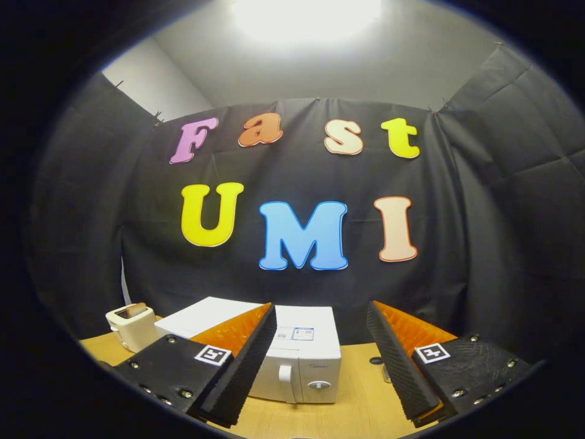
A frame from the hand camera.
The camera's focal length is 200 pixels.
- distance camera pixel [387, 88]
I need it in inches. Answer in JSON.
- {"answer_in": 56.9}
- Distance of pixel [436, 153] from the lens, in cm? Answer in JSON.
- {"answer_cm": 72.2}
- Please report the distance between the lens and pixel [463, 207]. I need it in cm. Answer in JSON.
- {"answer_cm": 60.3}
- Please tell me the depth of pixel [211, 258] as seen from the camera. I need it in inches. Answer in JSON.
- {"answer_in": 29.8}
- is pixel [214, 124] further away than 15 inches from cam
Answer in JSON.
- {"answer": true}
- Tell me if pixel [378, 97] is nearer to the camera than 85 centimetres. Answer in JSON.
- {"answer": false}
